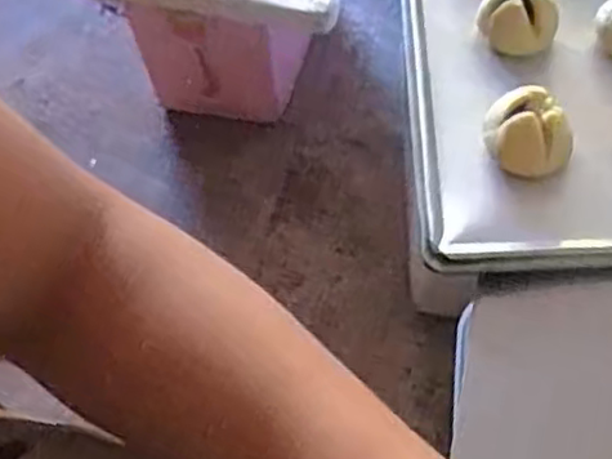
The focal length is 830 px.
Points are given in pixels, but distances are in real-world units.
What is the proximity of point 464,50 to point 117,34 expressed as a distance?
134.8 cm

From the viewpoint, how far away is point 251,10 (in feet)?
3.884

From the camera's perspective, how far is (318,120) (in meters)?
1.648

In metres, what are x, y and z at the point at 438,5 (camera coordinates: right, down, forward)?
(0.081, -0.137, 0.497)

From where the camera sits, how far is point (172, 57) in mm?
1372

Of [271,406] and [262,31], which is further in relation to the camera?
[262,31]

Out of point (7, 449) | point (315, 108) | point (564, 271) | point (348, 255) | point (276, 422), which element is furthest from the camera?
point (315, 108)

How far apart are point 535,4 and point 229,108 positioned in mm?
1011

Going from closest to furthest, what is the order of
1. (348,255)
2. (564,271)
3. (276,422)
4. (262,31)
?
(276,422), (564,271), (262,31), (348,255)

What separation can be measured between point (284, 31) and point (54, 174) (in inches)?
34.15

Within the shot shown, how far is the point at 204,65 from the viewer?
134.3 centimetres

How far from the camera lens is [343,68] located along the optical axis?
1.582 meters

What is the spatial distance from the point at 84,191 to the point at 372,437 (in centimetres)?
16.5

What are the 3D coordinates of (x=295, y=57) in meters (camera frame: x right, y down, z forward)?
(-0.015, -0.255, 1.226)

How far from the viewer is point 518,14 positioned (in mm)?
461

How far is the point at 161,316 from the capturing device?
347mm

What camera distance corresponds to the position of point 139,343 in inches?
13.58

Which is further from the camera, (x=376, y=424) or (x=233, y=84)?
(x=233, y=84)

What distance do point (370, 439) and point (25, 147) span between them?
0.187 meters

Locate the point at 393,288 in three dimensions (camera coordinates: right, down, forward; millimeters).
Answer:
(142, 94, 1332)

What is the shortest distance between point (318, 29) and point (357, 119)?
1.542 ft

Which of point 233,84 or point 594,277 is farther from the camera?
point 233,84

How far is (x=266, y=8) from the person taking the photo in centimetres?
117.8
